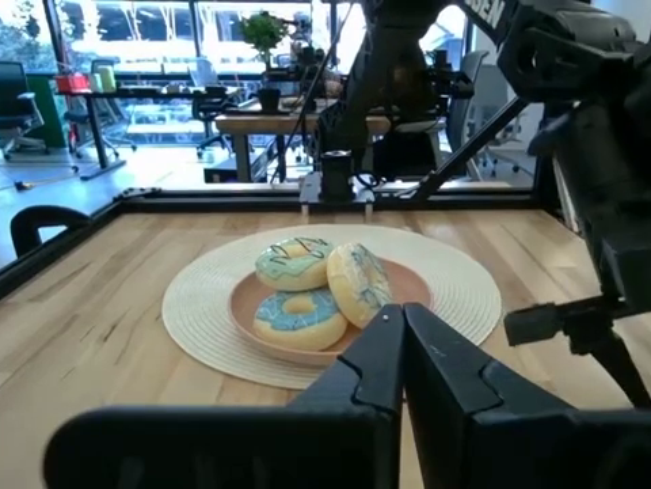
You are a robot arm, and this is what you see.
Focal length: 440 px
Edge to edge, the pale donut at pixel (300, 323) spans 77mm.
